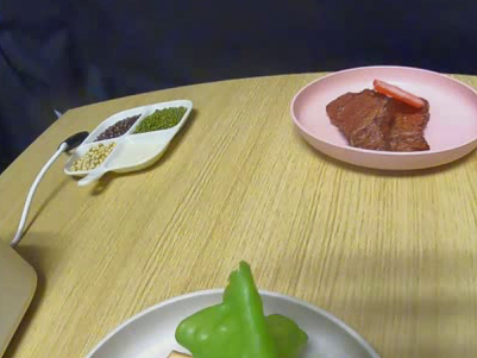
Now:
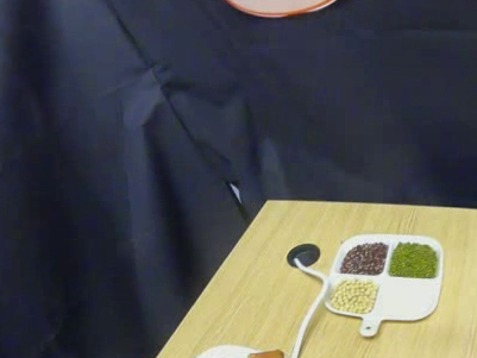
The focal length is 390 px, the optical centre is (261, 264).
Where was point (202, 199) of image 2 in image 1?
[26, 123]
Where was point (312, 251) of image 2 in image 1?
[82, 136]
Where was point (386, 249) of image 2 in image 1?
[139, 117]
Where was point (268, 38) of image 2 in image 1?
out of view
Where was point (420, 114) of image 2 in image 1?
[199, 4]
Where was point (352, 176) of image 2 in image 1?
[153, 81]
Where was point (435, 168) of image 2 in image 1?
[223, 55]
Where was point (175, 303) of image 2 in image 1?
hidden
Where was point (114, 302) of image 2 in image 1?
out of view
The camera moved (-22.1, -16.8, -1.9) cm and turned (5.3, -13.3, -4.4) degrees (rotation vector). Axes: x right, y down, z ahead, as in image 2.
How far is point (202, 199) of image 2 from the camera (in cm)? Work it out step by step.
Match in image 1: (26, 123)
Lens distortion: too large to triangulate
Depth by eye ~ 99.2 cm
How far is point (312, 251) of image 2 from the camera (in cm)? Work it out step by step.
Match in image 1: (82, 136)
Lens distortion: too large to triangulate
Depth by eye ~ 63.6 cm
